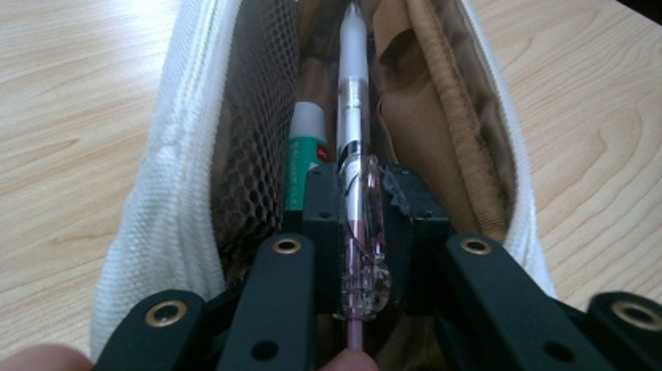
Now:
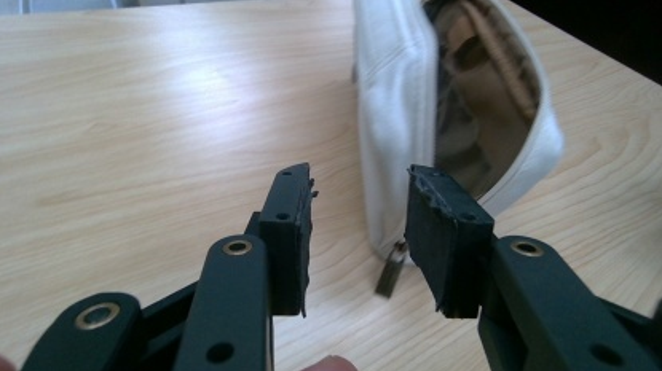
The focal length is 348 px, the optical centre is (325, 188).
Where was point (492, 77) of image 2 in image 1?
[436, 117]
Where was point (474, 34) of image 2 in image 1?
[409, 25]
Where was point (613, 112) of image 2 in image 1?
[620, 85]
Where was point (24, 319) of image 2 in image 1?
out of view
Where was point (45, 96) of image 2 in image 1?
out of view
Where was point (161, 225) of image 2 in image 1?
out of view
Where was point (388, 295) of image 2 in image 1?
out of view
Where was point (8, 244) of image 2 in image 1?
out of view
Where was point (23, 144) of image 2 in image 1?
out of view
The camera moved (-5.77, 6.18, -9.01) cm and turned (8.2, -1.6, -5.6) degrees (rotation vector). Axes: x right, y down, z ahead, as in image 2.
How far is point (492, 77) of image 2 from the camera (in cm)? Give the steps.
Match in image 1: (436, 117)
Lens distortion: small
Without the rotation = (436, 117) rotated by (-8.2, 1.6, 5.6) degrees = (449, 179)
Shift in y = 179 − 77 = 102 px
Pixels from centre = 179 − 188 = -9 px
Depth = (focal length × move down − pixels from centre × move ahead) / shift = (348 × 6.18 − (-9) × (-9.01)) / 102 = (2150.64 − 81.09) / 102 = 2069.55 / 102 = 20.3 cm
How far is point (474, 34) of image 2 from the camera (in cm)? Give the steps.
Match in image 1: (409, 25)
Lens distortion: small
Without the rotation = (409, 25) rotated by (-8.2, 1.6, 5.6) degrees = (427, 90)
Shift in y = 90 − 34 = 56 px
Pixels from centre = 90 − 188 = -98 px
Depth = (focal length × move down − pixels from centre × move ahead) / shift = (348 × 6.18 − (-98) × (-9.01)) / 56 = (2150.64 − 882.98) / 56 = 1267.66 / 56 = 22.6 cm
